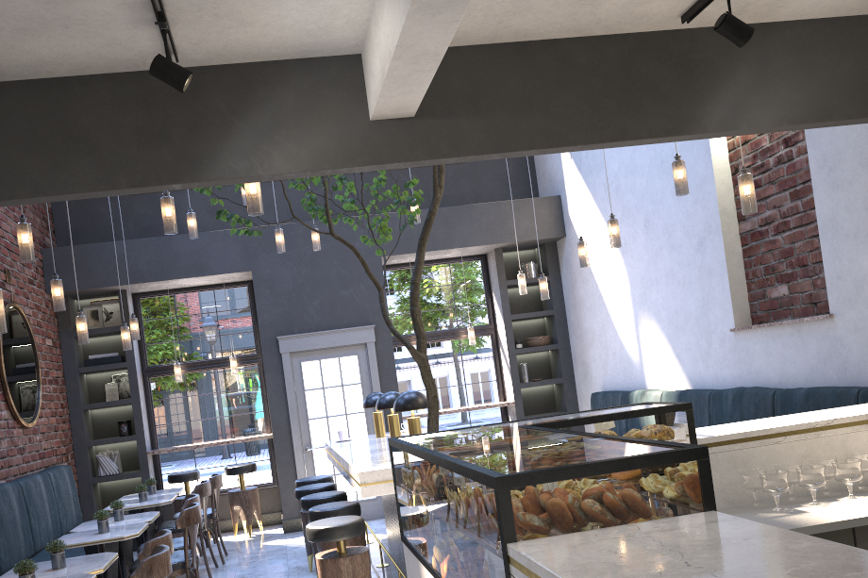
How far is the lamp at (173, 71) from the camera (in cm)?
310.9
